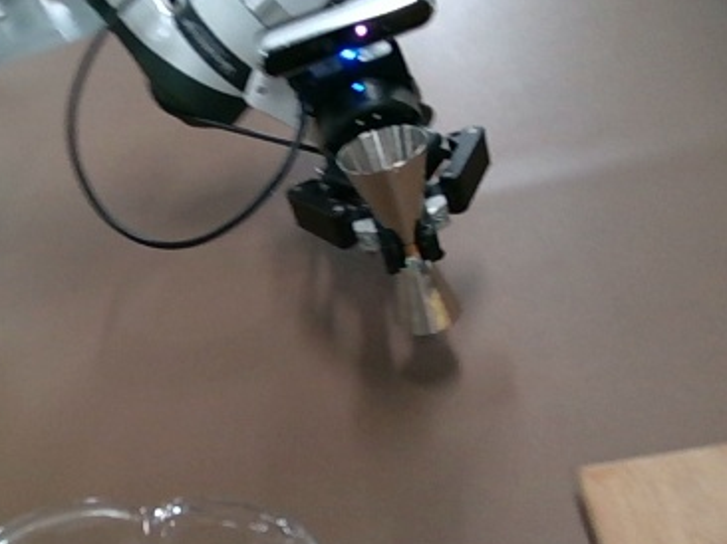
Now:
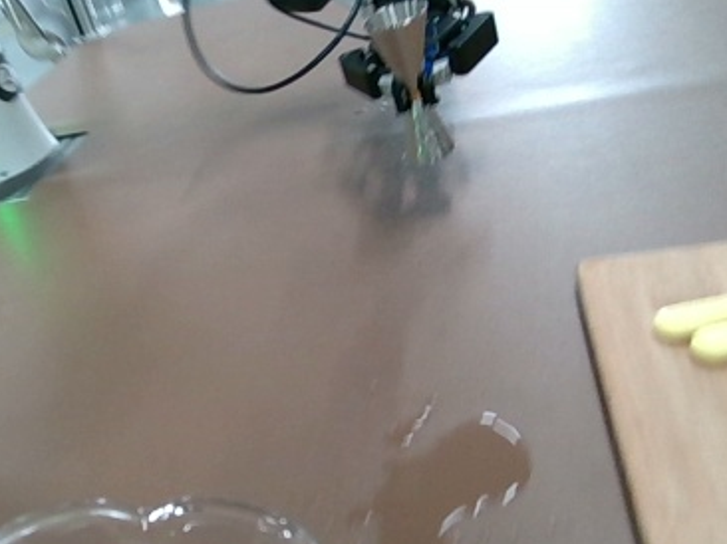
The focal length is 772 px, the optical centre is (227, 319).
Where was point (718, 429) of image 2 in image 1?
out of view
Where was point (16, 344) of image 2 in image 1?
out of view
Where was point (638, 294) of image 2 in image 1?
[671, 531]
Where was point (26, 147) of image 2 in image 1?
out of view
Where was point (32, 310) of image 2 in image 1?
out of view
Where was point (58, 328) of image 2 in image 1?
out of view
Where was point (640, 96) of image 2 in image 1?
[599, 176]
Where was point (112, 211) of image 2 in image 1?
out of view
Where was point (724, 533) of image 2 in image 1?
out of view
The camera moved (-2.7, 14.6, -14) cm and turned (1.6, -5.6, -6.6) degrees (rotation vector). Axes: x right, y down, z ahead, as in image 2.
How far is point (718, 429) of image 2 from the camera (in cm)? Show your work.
In image 1: out of view, so can't triangulate
Depth by eye ≈ 37.0 cm
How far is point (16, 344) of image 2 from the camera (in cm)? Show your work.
In image 1: out of view, so can't triangulate
Depth by eye ≈ 67.8 cm
